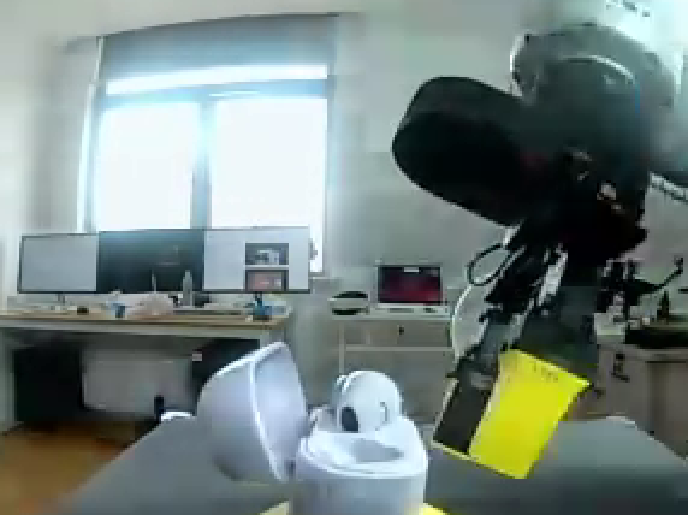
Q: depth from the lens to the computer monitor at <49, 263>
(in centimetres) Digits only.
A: 254.6
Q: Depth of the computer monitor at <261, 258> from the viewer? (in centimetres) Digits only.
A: 260.8
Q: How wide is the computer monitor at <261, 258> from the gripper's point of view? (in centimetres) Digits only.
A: 34.4
